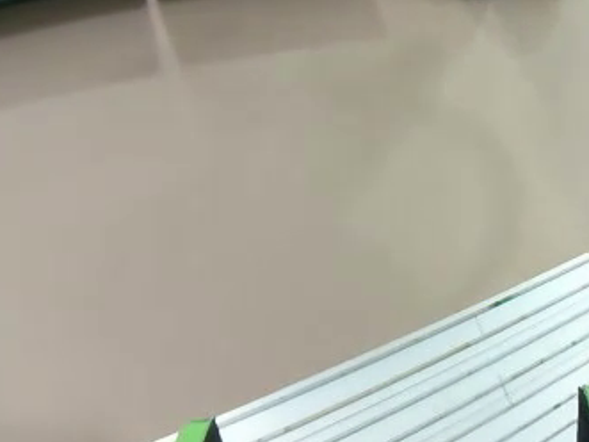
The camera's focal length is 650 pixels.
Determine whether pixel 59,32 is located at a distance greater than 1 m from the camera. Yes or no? No.
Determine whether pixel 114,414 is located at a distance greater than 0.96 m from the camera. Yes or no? No.
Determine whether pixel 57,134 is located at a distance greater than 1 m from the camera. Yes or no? No.
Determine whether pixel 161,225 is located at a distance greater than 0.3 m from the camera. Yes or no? Yes.
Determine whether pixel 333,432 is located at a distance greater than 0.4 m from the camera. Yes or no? Yes.
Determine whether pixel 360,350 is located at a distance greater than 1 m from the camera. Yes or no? No.
